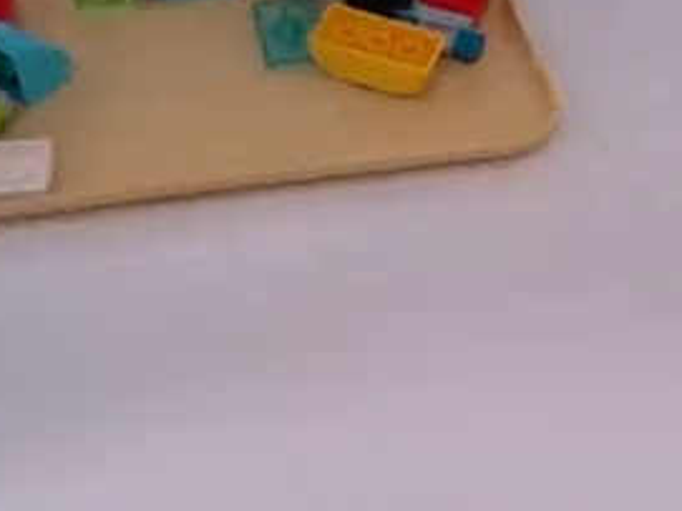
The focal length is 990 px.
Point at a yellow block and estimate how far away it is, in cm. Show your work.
Location: (376, 51)
Endpoints: (310, 33), (431, 67)
Span in the image = sqrt((431 - 310)^2 + (67 - 33)^2) = 126 px
Real span: about 6.4 cm
Depth = focal length * real span / span in the image = 990 * 6.4 / 126 = 50.3 cm
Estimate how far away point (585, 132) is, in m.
0.508
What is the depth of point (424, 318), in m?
0.431
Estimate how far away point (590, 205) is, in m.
0.478
